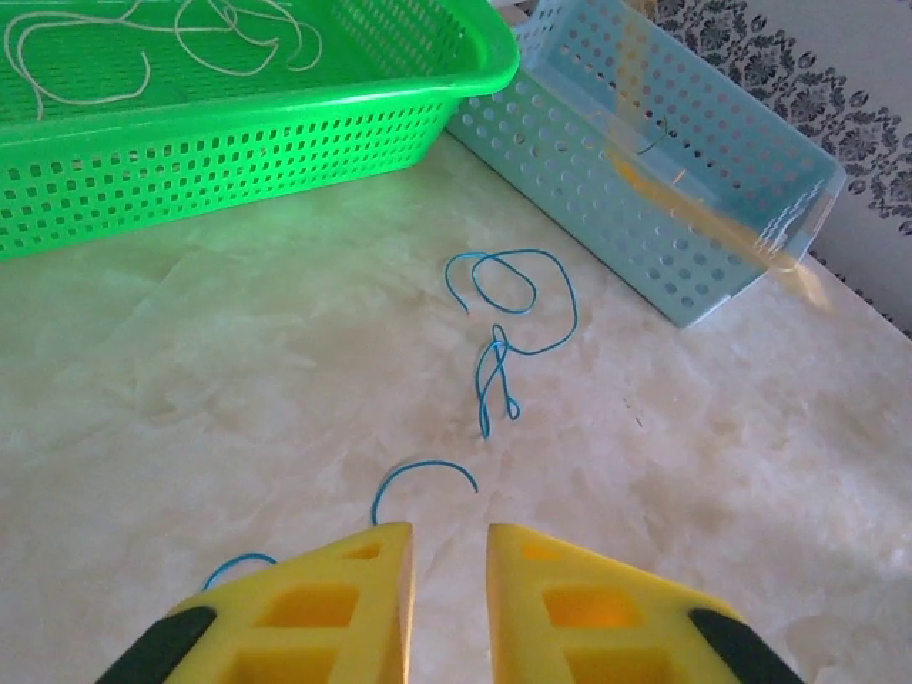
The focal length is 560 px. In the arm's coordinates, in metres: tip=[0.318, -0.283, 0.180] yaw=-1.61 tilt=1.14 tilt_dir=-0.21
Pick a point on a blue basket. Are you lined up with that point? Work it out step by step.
Blue basket: pixel (539, 131)
Where the gripper would land if lowered straight down: (304, 675)
Offset right in the picture ~ 0.099 m
Offset up in the picture ~ 0.322 m
Picture right, in the arm's axes = (cos(yaw), sin(yaw)) = (cos(-1.61), sin(-1.61)) = (-0.039, -0.999)
Picture up, in the arm's axes = (-sin(yaw), cos(yaw)) = (0.999, -0.039)
Move = offset right * picture right + offset up * picture up = 0.099 * (-0.039, -0.999) + 0.322 * (0.999, -0.039) = (0.318, -0.111) m
Target = tip + move = (0.318, -0.283) + (0.318, -0.111) = (0.636, -0.394) m
Distance to move = sqrt(0.318**2 + (-0.111)**2) = 0.337 m
Lined up (within 0.02 m)? 0.337 >= 0.02, so no
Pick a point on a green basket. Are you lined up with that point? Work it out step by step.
Green basket: pixel (210, 164)
Where the gripper would land if lowered straight down: (304, 675)
Offset right in the picture ~ -0.087 m
Offset up in the picture ~ 0.204 m
Picture right, in the arm's axes = (cos(yaw), sin(yaw)) = (cos(-1.61), sin(-1.61)) = (-0.039, -0.999)
Picture up, in the arm's axes = (-sin(yaw), cos(yaw)) = (0.999, -0.039)
Move = offset right * picture right + offset up * picture up = -0.087 * (-0.039, -0.999) + 0.204 * (0.999, -0.039) = (0.207, 0.079) m
Target = tip + move = (0.318, -0.283) + (0.207, 0.079) = (0.525, -0.204) m
Distance to move = sqrt(0.207**2 + 0.079**2) = 0.222 m
Lined up (within 0.02 m)? 0.222 >= 0.02, so no
